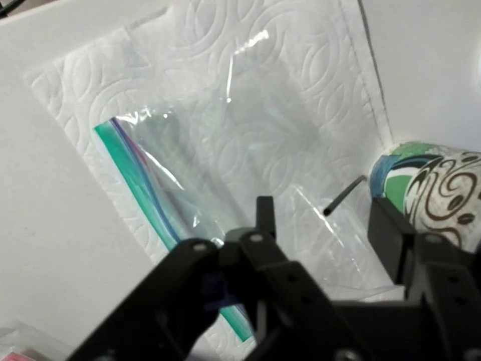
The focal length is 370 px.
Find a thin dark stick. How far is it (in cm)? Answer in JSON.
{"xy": [360, 179], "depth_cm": 25.9}
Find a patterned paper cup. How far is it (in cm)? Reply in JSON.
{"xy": [451, 187], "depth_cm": 18.1}
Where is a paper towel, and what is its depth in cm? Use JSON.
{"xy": [160, 59], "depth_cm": 20.8}
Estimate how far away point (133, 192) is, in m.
0.22
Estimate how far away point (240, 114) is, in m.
0.23
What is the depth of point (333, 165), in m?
0.25
